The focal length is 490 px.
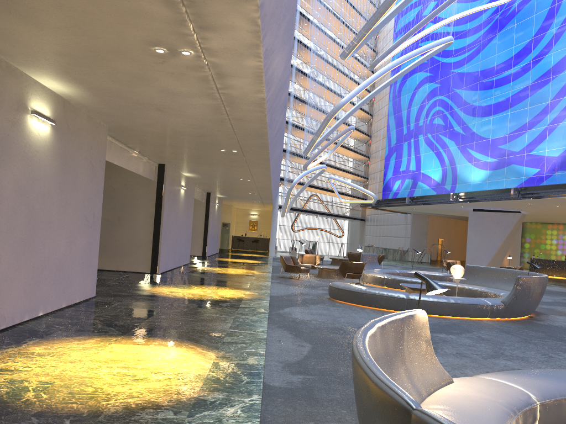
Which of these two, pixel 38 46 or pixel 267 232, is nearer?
pixel 38 46

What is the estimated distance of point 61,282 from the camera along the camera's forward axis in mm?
8164

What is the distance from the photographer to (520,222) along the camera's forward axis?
32422 millimetres

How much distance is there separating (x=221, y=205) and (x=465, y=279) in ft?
63.9

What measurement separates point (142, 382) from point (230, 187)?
17843 millimetres

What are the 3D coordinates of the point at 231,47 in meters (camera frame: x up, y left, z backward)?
(1.91, 0.54, -5.14)

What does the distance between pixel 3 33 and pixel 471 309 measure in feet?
30.8

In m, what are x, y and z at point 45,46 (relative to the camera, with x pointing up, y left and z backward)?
(2.05, 2.67, -5.50)

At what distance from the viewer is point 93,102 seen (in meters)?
8.01

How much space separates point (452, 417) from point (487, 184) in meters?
28.7

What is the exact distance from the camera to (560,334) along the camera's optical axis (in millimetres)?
9227

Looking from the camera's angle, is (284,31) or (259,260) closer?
(284,31)

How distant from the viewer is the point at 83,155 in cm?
873

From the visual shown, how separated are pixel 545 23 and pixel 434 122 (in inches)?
394

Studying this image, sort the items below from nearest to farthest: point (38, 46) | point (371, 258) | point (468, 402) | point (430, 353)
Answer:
1. point (468, 402)
2. point (430, 353)
3. point (38, 46)
4. point (371, 258)

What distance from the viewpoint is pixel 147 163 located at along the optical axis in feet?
47.0

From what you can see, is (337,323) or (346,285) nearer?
(337,323)

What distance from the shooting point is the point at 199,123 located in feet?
29.6

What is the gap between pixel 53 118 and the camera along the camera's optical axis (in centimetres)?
747

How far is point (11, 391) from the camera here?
14.1ft

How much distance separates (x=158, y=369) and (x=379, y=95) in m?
57.1

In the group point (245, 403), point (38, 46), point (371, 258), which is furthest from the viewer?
point (371, 258)

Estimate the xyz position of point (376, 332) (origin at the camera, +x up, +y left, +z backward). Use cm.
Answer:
(-66, -59, -312)
